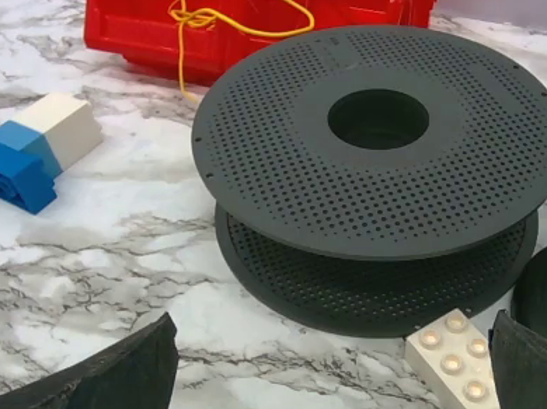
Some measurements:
Looking from the camera, should the label 'the black perforated spool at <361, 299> is on the right of the blue brick at <6, 172>' be rejected? Answer: no
Rotate the picture 90 degrees anticlockwise: which edge, top or bottom, is the black perforated spool now closer to? Answer: top
